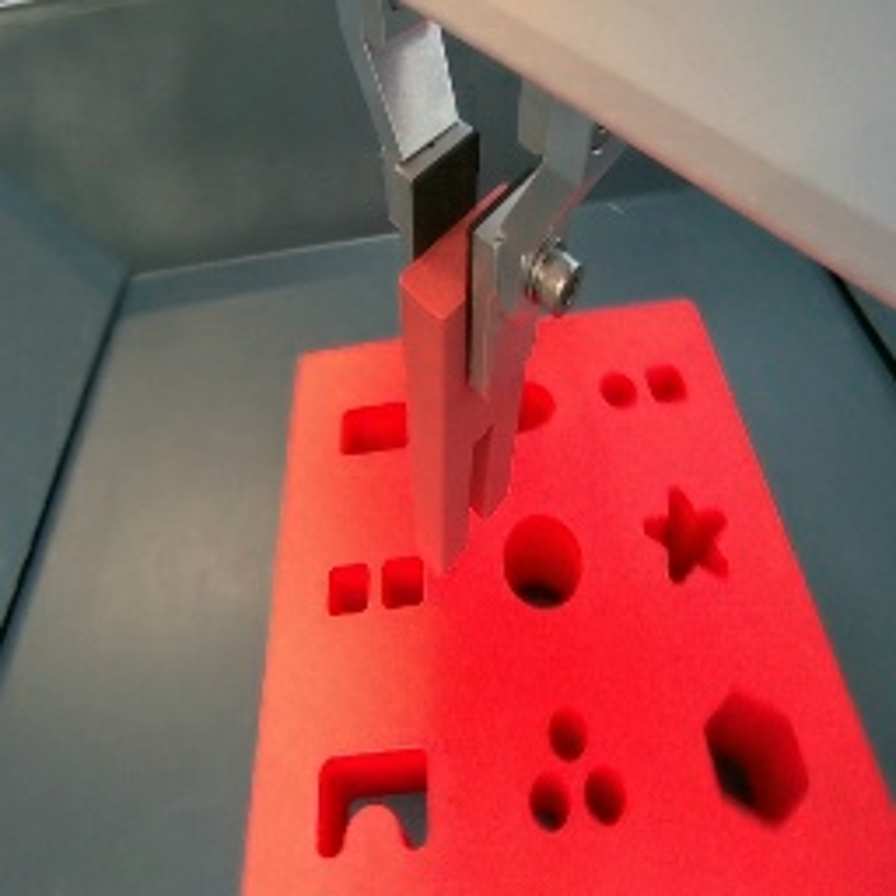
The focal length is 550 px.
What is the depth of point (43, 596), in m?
0.311
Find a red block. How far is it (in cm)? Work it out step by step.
Pixel: (628, 680)
Edge pixels: (274, 598), (806, 598)
Size in pixels = 806 − 274 = 532 px
True size ≈ 22.6 cm
Distance from the camera = focal length × true size ÷ size in pixels = 550 × 22.6 ÷ 532 = 23.4 cm
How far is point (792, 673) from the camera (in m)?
0.209
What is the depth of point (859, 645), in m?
0.261
